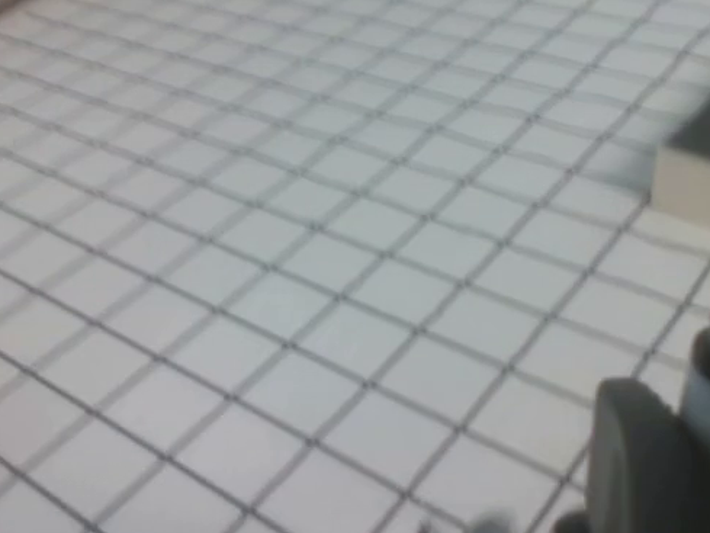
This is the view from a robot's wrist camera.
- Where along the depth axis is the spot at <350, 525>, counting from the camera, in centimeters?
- Around 33.6 centimeters
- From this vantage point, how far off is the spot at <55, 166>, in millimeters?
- Around 572 millimeters
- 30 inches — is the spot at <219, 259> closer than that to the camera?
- Yes
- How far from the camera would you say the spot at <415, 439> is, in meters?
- Around 0.365 meters
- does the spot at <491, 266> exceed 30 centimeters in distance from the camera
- Yes
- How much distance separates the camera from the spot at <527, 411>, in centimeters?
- Around 36.9 centimeters
